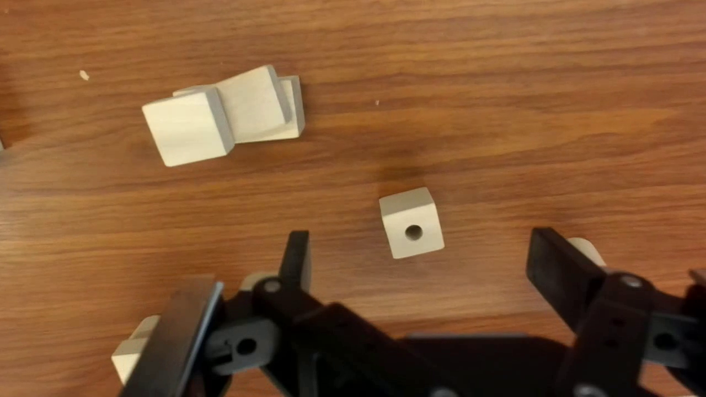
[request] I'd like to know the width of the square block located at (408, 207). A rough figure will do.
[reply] 30 millimetres
